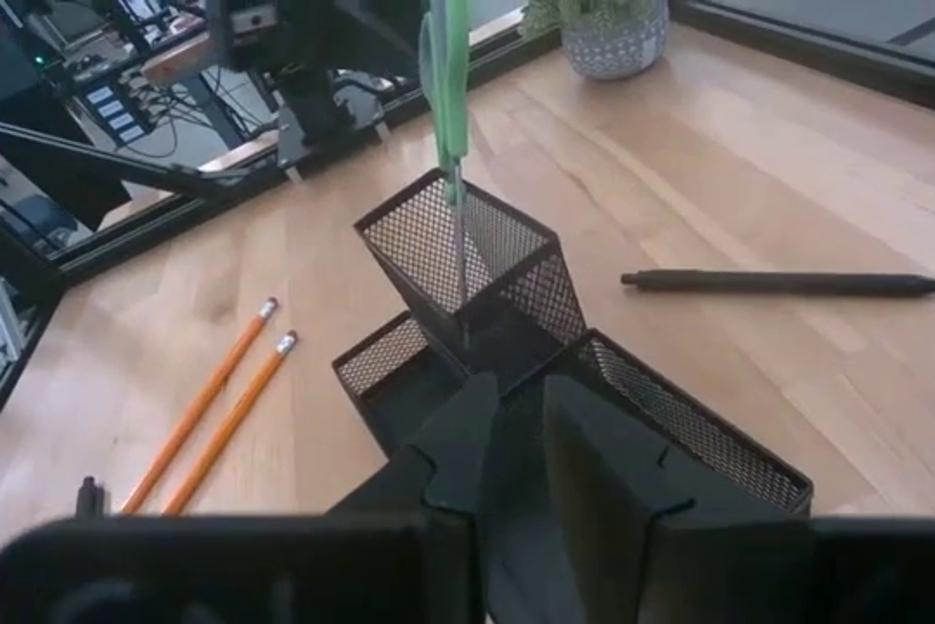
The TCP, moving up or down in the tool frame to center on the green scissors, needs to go 0.074 m up.
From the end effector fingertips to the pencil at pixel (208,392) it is 0.352 m.
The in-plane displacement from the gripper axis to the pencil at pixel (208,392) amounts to 0.201 m left and 0.139 m down.
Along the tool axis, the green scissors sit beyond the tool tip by 0.094 m.
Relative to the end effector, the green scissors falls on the left.
